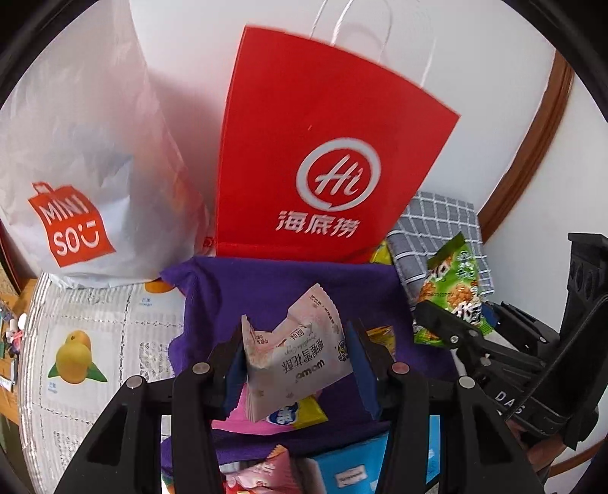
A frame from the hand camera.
Has point column 176, row 381 got more than 9 cm of space between it and the camera?
[a] Yes
[b] No
b

Has the yellow-and-pink wrapper at column 293, row 414 got more than 40 cm of space between it and the camera?
[a] No
[b] Yes
a

Has point column 479, row 355 got more than 7 cm of space between it and the camera?
[a] No
[b] Yes
b

Has point column 119, row 160 got more than 8 cm of space between it and the camera?
[a] Yes
[b] No
a

Has point column 206, row 252 got more than 20 cm of space between it and the camera?
[a] Yes
[b] No
a

